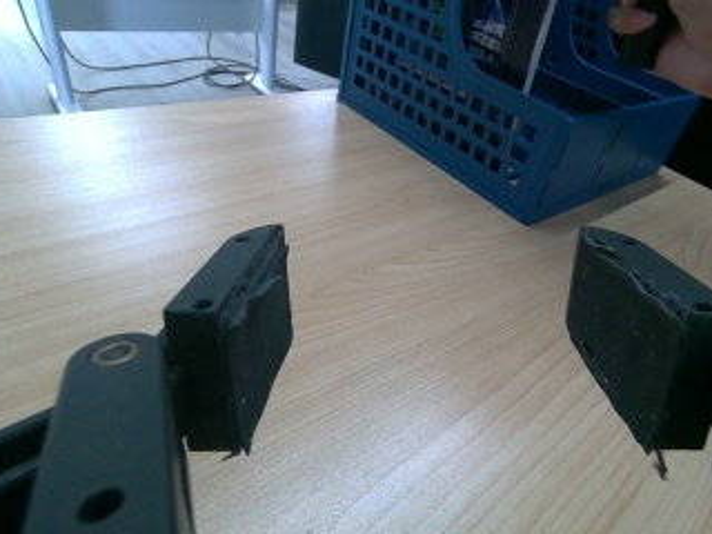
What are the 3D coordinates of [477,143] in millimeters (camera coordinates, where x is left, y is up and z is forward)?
(-99, 100, 384)

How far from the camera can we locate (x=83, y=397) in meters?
0.07

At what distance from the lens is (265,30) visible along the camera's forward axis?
1963 millimetres

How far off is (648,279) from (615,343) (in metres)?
0.01

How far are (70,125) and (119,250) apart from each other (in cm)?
16.1

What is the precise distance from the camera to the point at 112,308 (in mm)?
249

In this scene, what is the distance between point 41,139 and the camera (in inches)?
14.20

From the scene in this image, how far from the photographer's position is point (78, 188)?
1.059ft

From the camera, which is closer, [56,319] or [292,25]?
[56,319]

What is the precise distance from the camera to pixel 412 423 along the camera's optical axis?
0.721 feet

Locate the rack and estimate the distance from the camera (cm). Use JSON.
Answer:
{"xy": [452, 121], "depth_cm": 40.0}

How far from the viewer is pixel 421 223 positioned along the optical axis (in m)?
0.35

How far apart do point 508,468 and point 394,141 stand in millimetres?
324

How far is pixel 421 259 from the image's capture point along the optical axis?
12.45 inches

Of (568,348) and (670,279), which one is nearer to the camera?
(670,279)

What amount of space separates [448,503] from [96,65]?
2.28 metres

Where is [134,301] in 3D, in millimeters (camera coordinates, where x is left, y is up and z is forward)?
(111, -17, 255)

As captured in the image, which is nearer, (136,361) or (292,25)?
(136,361)
